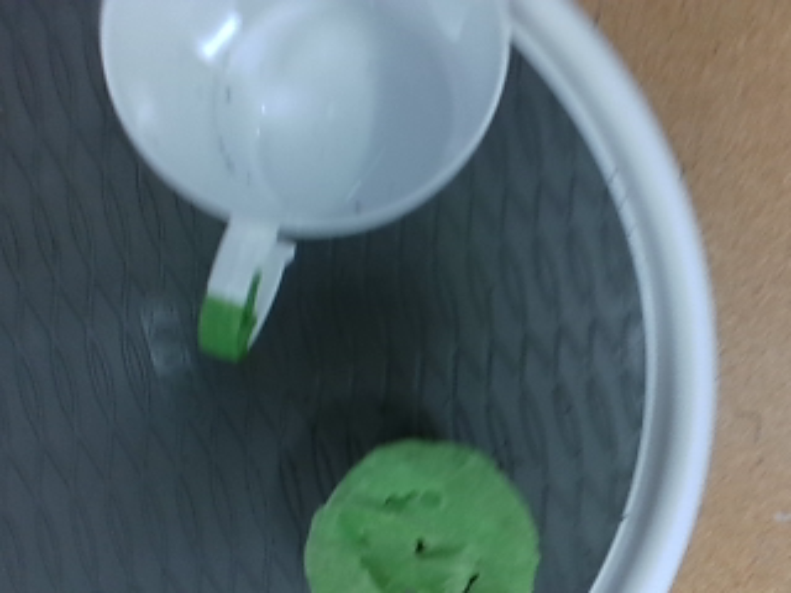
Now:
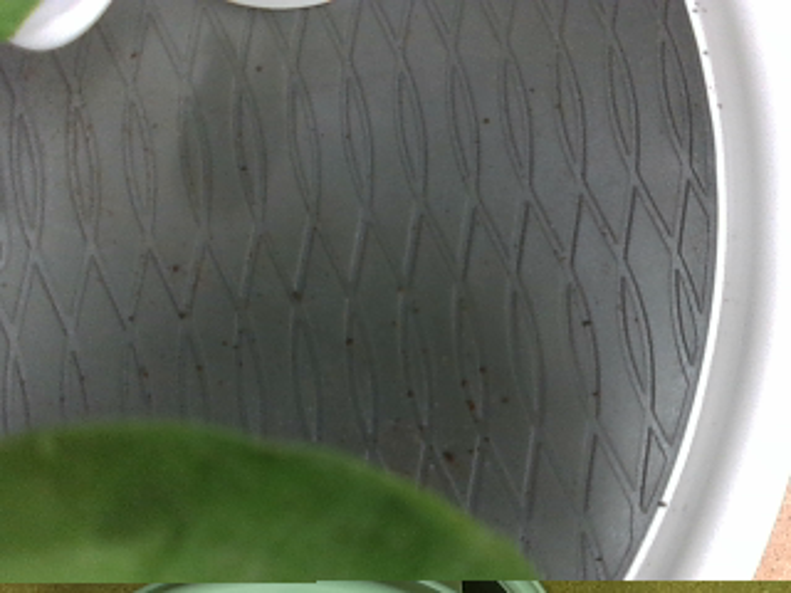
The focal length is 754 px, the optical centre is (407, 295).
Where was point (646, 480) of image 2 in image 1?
[609, 508]
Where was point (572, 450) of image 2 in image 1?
[562, 493]
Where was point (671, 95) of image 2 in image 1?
[611, 259]
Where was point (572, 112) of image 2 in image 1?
[547, 277]
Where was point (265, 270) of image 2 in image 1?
[360, 398]
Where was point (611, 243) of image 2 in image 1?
[578, 360]
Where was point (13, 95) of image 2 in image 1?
[191, 303]
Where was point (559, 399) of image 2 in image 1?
[552, 462]
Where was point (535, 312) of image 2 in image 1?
[532, 408]
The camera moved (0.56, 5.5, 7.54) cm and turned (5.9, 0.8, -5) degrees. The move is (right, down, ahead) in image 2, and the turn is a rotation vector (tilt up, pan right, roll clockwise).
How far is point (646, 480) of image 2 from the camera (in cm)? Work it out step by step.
Same point in image 1: (609, 508)
Lens distortion: small
With the camera's turn undone = (609, 508) rotated by (-5.9, -0.8, 5) degrees = (582, 611)
Parallax in y = 611 - 480 = 131 px
Pixels from centre = 611 - 295 = 316 px
Depth = (focal length * move down - pixels from centre * move ahead) / parallax = (754 * 5.5 - 316 * 7.54) / 131 = (4147 - 2382.64) / 131 = 1764.36 / 131 = 13.5 cm
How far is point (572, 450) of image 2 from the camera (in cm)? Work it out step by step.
Same point in image 1: (562, 493)
Lens distortion: small
With the camera's turn undone = (562, 493) rotated by (-5.9, -0.8, 5) degrees = (534, 591)
Parallax in y = 591 - 450 = 141 px
Pixels from centre = 591 - 295 = 296 px
Depth = (focal length * move down - pixels from centre * move ahead) / parallax = (754 * 5.5 - 296 * 7.54) / 141 = (4147 - 2231.84) / 141 = 1915.16 / 141 = 13.6 cm
